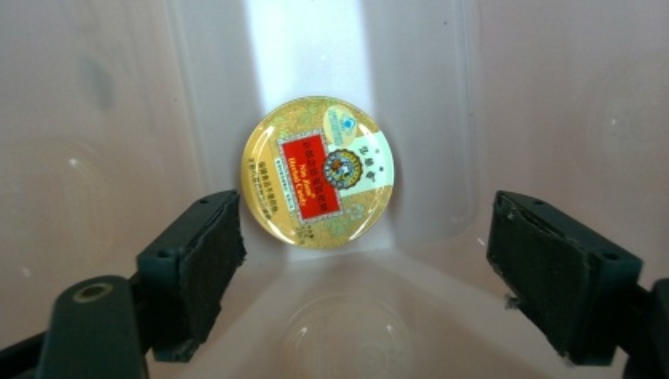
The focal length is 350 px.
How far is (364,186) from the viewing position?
160mm

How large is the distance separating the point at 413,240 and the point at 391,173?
1.94 inches

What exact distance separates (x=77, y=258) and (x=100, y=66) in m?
0.102

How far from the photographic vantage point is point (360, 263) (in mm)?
191

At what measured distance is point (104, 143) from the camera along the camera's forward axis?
6.97 inches

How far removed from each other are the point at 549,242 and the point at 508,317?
0.497 ft

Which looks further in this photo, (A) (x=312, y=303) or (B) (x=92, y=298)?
(A) (x=312, y=303)

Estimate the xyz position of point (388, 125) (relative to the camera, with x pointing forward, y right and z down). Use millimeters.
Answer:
(179, 28, -33)

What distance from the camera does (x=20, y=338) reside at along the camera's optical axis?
0.629ft

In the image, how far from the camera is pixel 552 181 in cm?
18.7

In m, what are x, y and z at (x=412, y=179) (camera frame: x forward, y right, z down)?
(0.184, 0.041, -0.005)

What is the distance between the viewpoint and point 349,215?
0.162 meters

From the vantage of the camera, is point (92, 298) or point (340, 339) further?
point (340, 339)

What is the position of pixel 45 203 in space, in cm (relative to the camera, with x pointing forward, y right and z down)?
(18.1, -15.1, 0.8)

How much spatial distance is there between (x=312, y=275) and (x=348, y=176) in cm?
6.5

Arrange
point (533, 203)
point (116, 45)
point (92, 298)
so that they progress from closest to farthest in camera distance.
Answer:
point (92, 298)
point (533, 203)
point (116, 45)

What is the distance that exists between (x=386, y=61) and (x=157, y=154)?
0.126 metres

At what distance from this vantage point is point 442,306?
0.198 m

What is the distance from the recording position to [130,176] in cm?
18.0

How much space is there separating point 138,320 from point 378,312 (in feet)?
0.497

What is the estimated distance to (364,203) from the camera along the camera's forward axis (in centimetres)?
16.1

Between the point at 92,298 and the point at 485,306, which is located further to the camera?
the point at 485,306

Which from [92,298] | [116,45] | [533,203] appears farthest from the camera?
[116,45]
